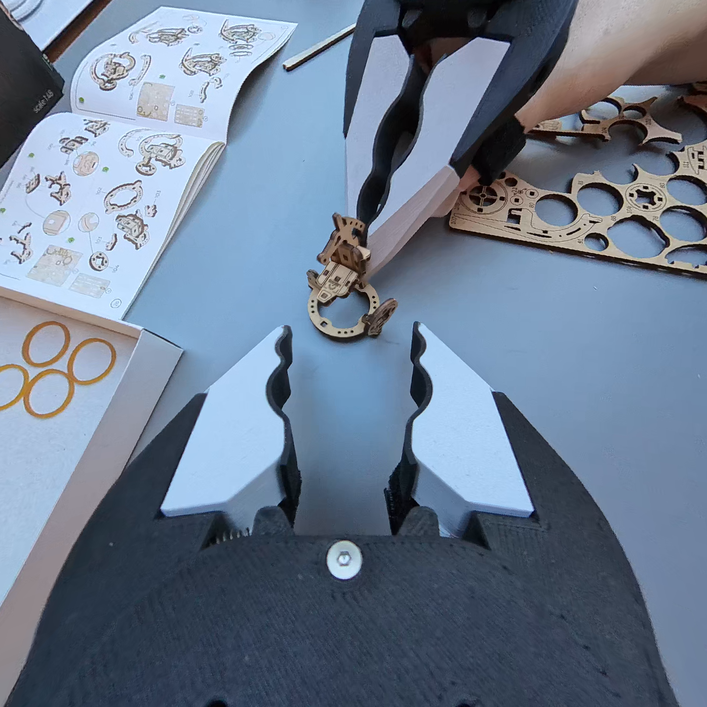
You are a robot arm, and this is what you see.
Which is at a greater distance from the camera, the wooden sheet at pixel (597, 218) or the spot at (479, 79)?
The wooden sheet at pixel (597, 218).

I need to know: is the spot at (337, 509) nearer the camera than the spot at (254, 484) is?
No.

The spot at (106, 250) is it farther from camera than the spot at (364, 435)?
Yes.

